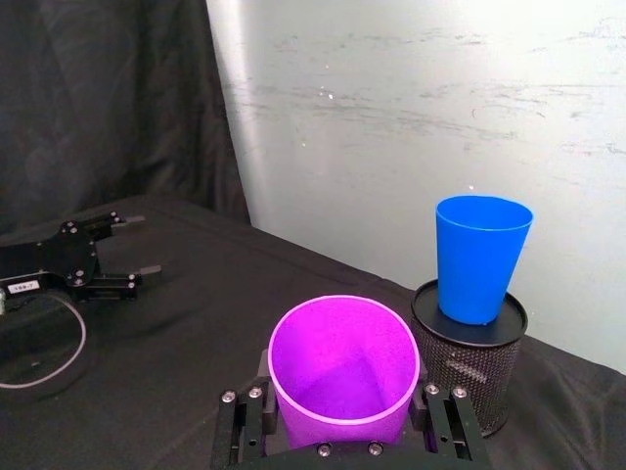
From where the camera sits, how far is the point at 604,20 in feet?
1.626

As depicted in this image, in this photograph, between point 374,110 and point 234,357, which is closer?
point 234,357

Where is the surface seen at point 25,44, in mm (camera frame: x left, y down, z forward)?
(503, -336, 671)

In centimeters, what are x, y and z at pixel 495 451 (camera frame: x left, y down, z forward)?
(-14.0, 16.5, 29.1)

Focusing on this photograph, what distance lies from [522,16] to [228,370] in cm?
61.7

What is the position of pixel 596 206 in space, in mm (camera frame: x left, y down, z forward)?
(-428, -45, 576)

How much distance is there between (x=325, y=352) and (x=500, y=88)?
0.595 meters

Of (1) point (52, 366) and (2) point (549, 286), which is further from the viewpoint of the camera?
(2) point (549, 286)

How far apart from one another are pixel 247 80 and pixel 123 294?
2.509 feet

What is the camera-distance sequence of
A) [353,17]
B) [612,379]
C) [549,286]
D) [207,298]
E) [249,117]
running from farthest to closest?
[249,117] → [353,17] → [549,286] → [207,298] → [612,379]

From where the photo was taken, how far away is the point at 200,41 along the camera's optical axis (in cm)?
86.7

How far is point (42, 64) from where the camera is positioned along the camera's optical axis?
0.691 meters

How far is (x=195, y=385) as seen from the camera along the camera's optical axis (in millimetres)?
365

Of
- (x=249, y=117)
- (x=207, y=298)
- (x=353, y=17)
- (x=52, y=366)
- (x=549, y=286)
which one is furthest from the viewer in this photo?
(x=249, y=117)

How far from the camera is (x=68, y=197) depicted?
77.8 cm

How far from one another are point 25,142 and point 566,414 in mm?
901

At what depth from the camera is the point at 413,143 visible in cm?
73.8

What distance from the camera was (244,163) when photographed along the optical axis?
1102mm

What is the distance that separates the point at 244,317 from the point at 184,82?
63.9 centimetres

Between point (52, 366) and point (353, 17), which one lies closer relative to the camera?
point (52, 366)

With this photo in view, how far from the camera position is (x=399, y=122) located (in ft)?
2.431

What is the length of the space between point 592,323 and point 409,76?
0.529 meters

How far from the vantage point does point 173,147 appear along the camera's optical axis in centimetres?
88.8
